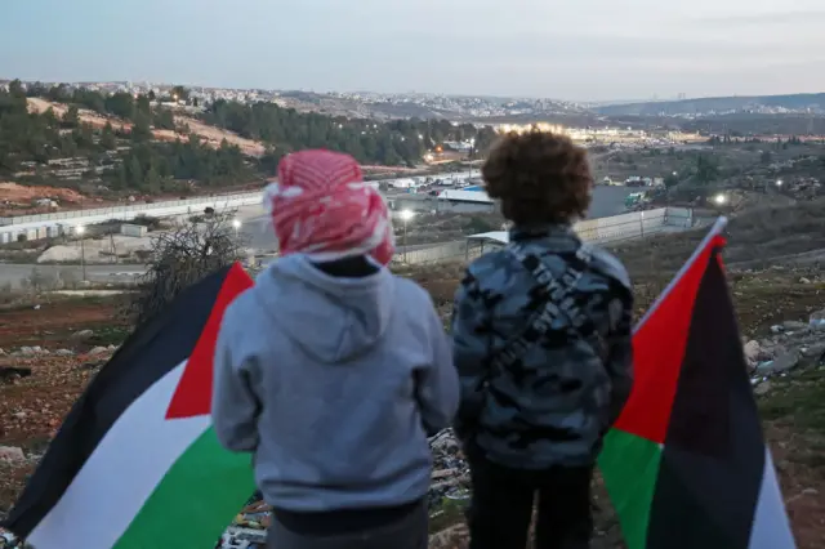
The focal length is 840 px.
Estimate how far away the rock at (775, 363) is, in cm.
732.8
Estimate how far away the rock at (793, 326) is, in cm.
1051.6
